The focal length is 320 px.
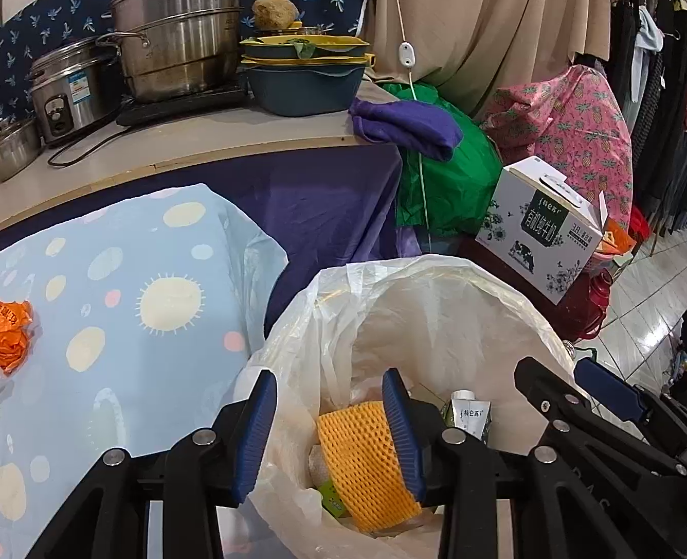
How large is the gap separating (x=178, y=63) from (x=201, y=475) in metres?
0.659

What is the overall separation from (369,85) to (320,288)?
0.737 metres

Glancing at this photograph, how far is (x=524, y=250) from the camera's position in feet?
2.133

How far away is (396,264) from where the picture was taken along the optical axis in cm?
24.7

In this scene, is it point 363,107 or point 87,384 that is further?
point 363,107

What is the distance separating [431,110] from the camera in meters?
0.485

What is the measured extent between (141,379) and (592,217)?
0.791m

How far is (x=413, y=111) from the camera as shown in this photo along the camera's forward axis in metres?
0.452

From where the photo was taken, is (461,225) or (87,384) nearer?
(87,384)

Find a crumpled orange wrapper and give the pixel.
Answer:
[4,334]

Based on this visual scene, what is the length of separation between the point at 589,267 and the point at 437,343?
0.730m

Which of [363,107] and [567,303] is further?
[567,303]

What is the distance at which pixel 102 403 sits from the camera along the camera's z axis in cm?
17.7

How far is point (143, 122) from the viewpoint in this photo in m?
0.487

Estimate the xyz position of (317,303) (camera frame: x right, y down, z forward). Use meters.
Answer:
(-0.018, 0.017, 0.223)

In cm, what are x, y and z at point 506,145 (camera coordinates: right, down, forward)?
(51.0, -41.7, 82.8)

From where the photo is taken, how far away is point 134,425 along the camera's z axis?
173 millimetres

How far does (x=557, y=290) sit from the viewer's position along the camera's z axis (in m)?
0.611
